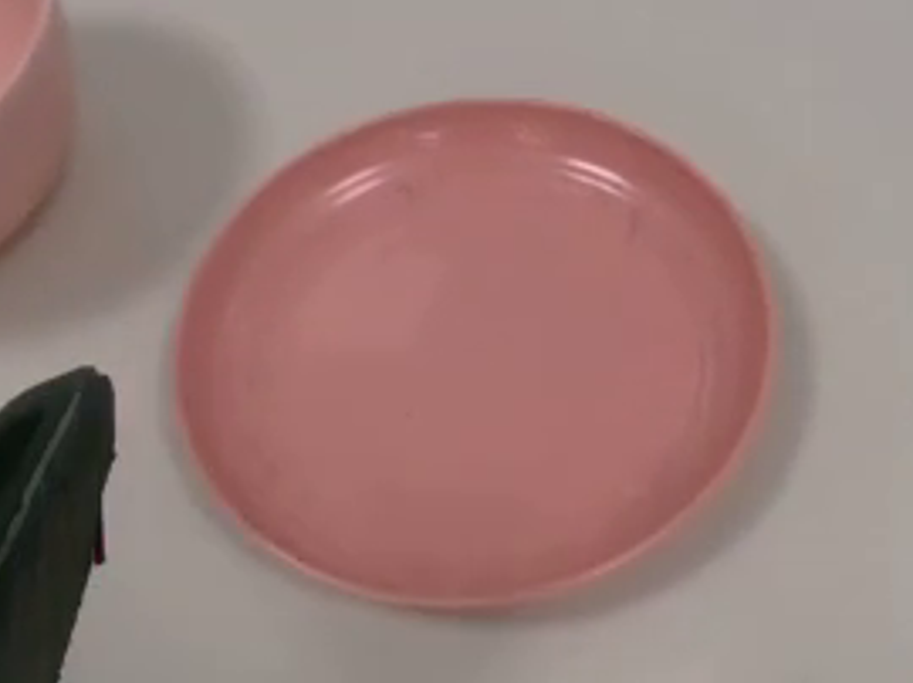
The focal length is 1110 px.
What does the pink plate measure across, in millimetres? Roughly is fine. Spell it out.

One hundred eighty-two millimetres.

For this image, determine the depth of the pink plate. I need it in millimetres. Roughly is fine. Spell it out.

Three hundred sixty-six millimetres.

